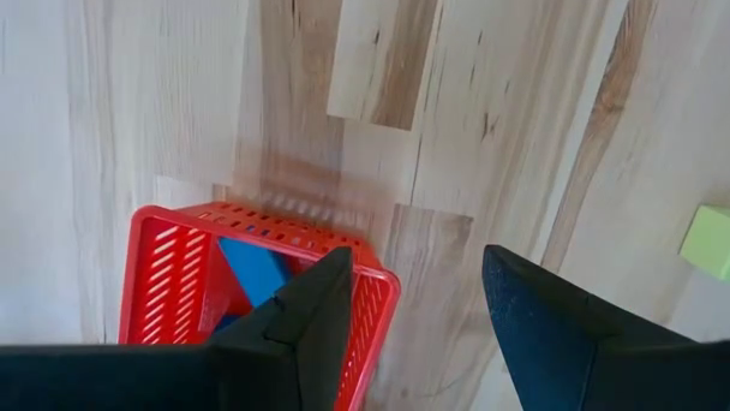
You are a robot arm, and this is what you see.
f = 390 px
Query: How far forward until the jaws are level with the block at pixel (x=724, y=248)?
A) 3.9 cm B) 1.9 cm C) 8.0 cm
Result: C
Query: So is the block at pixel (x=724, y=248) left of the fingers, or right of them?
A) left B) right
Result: B
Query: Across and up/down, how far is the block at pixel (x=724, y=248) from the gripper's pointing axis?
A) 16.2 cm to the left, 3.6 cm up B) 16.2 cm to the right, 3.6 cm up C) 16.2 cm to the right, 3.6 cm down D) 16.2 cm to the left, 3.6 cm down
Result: C
